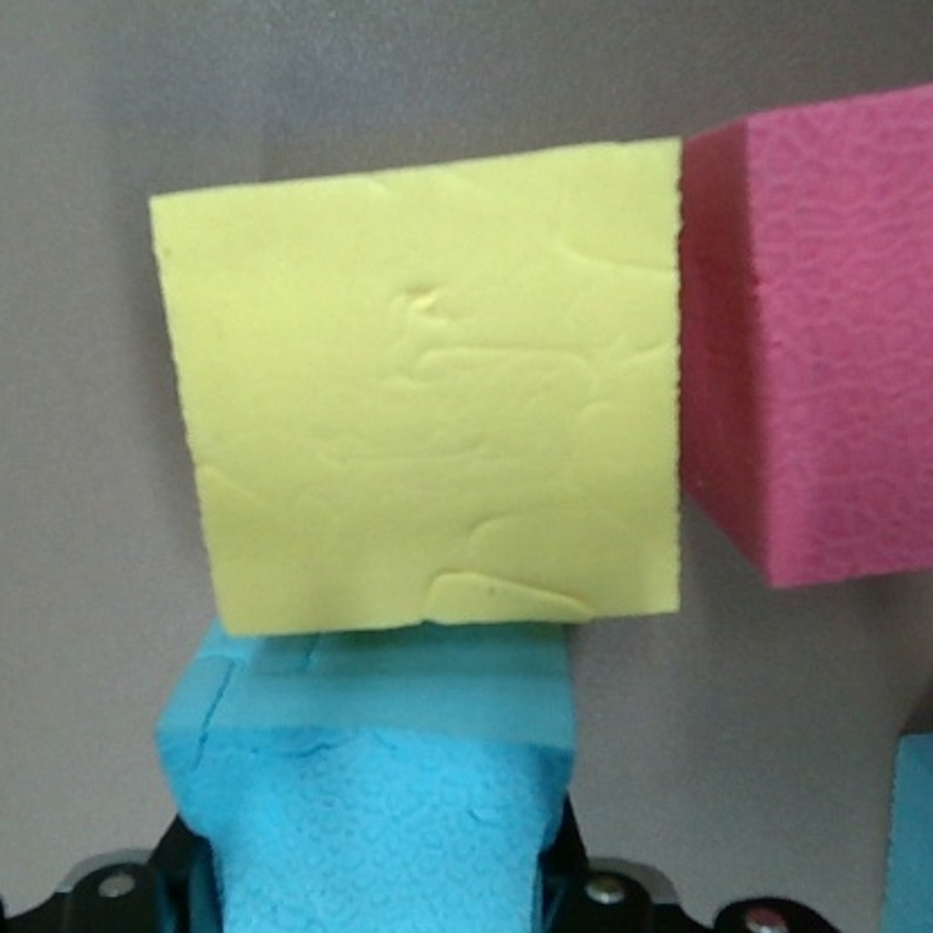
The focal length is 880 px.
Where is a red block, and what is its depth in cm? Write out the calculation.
Location: (927, 334)
Edge pixels: (916, 89), (916, 569)
Span in pixels = 569 - 89 = 480 px
True span: about 5.8 cm
Distance from the camera = focal length * true span / span in pixels = 880 * 5.8 / 480 = 10.6 cm
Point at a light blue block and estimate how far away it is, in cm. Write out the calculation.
Location: (379, 828)
Edge pixels: (189, 828), (557, 830)
Span in pixels = sqrt((557 - 189)^2 + (830 - 828)^2) = 368 px
True span: about 5.4 cm
Distance from the camera = focal length * true span / span in pixels = 880 * 5.4 / 368 = 12.9 cm
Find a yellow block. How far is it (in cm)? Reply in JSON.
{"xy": [420, 393], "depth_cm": 11.0}
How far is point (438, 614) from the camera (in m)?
0.119
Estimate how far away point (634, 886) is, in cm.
11.6
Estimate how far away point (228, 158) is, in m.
0.157
